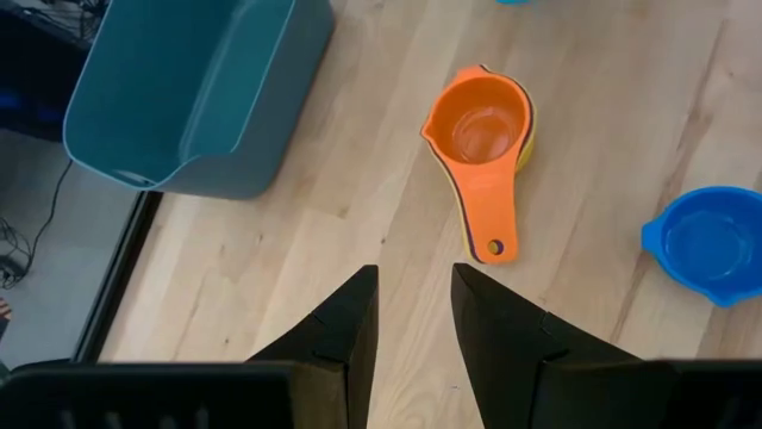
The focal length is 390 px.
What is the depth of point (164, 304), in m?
0.43
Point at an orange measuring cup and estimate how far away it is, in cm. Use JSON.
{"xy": [478, 131], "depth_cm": 30.9}
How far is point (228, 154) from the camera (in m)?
0.33
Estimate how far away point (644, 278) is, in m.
0.26
